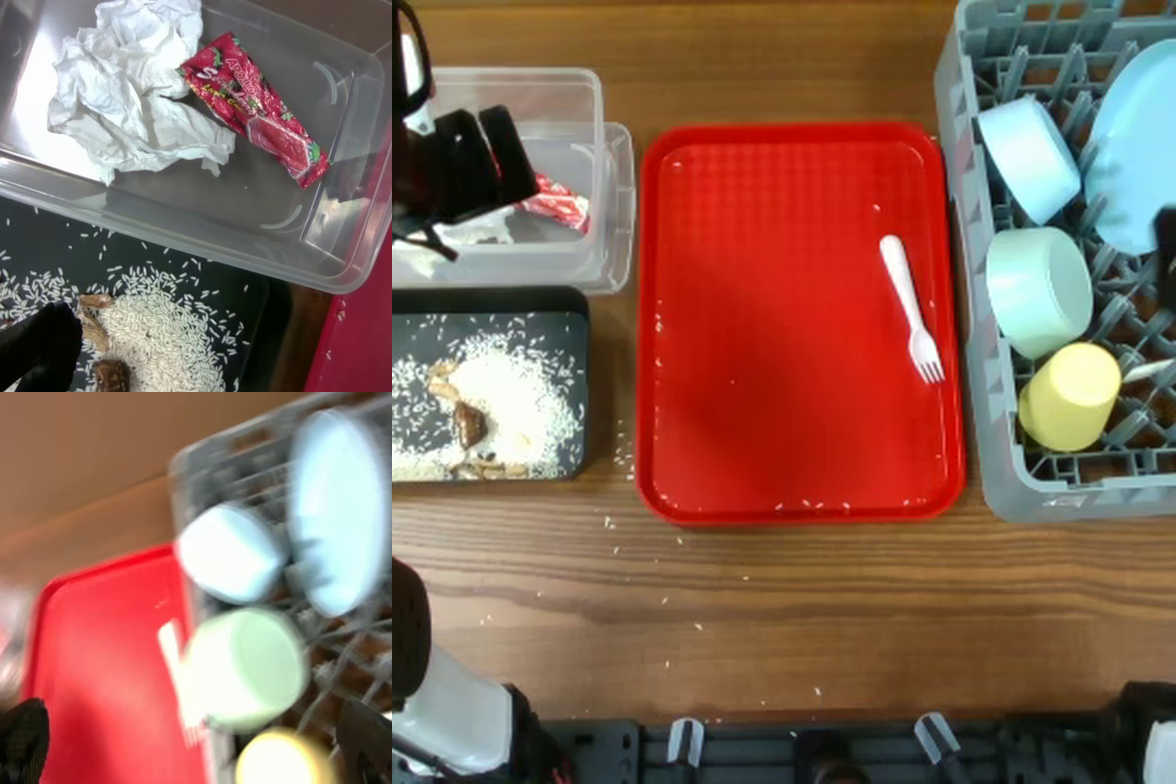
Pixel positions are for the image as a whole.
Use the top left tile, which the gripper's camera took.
**What's the overall length of the red wrapper at 259,106?**
5.3 inches

**Looking at this photo, what's the depth of the napkin at 134,92?**
9.4 inches

**Measure how far the red wrapper at 259,106 and the napkin at 134,92 are from each other.**
3.7 inches

